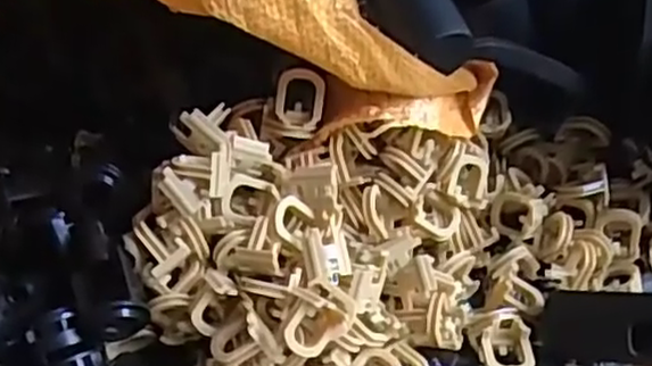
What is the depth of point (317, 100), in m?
0.34
